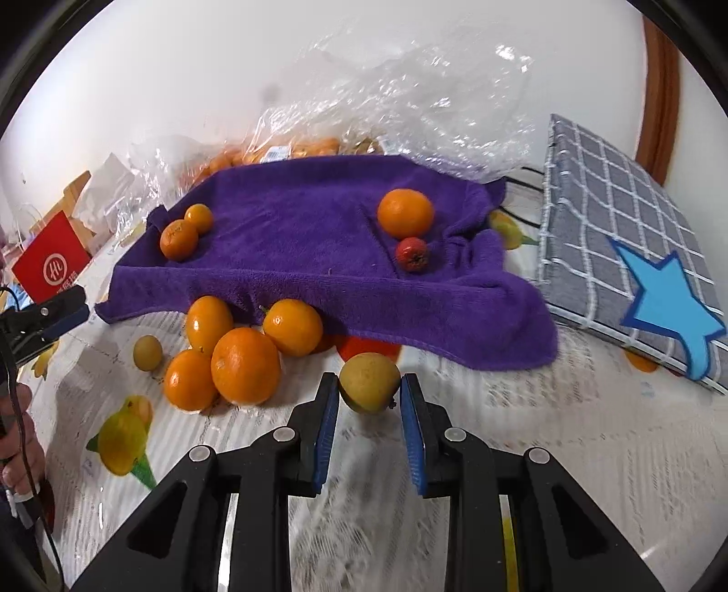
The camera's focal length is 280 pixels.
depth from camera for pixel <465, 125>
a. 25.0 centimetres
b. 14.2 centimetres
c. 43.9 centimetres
a. 25.0 centimetres
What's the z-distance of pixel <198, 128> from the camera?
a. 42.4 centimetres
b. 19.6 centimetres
a. 42.4 centimetres
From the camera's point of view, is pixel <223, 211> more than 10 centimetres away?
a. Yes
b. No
a. Yes
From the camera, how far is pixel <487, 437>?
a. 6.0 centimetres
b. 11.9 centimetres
b. 11.9 centimetres
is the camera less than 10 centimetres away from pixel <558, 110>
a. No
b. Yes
a. No
